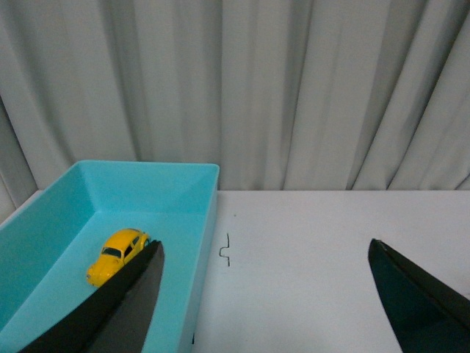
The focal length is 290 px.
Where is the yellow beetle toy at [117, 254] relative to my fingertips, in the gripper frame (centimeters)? Shift 16.7 centimeters left, 21.5 centimeters down and 21.5 centimeters forward.
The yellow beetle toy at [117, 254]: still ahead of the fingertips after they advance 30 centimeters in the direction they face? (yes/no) No
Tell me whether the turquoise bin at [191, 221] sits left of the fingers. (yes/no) Yes
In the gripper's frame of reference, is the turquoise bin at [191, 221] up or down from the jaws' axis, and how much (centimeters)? The TCP, moving up or down in the end effector's frame to center on the turquoise bin at [191, 221], needs to go 24.8 centimeters down.
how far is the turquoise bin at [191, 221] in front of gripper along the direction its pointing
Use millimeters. Around 330 millimeters to go.
